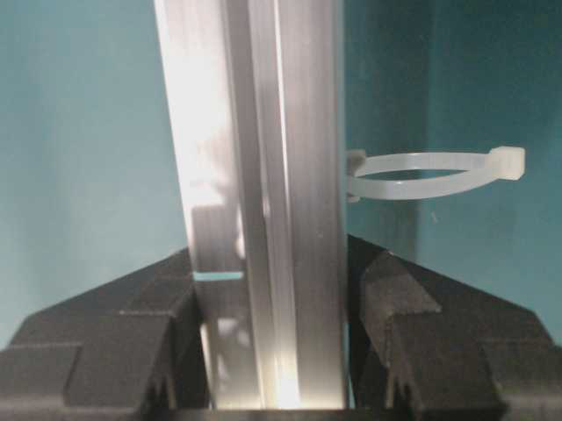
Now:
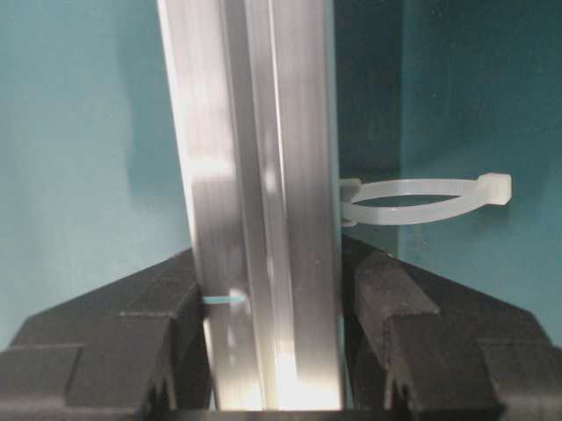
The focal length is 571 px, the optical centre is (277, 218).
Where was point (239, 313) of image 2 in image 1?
moved
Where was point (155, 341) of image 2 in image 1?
on the gripper
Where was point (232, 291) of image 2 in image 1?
moved
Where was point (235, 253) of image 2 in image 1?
moved
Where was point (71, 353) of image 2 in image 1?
on the gripper
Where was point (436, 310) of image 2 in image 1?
on the gripper
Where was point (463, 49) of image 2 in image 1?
out of view
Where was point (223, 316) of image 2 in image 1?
moved
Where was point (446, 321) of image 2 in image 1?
on the gripper
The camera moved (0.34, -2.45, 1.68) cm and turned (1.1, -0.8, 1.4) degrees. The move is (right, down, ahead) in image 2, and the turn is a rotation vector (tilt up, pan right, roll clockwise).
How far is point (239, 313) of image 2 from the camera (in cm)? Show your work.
In image 1: it moved, so can't triangulate
Depth ~ 12.0 cm
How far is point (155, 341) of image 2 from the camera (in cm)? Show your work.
In image 1: it moves with the camera, so can't triangulate
Depth ~ 8.9 cm
